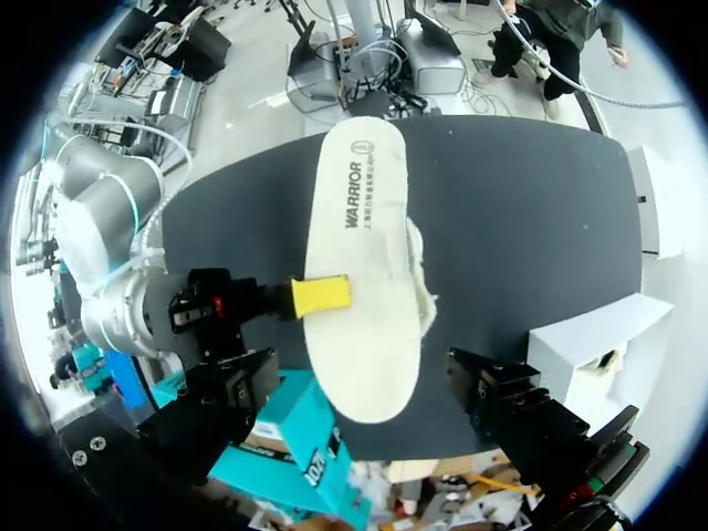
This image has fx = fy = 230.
A grasp on the insole requires a jaw opening of about 7.4 cm.
Of the shoe and the insole, the one nearer the lens is the insole.
The insole near (361, 277) lies at a distance from the shoe near (418, 272) of about 13.8 cm.
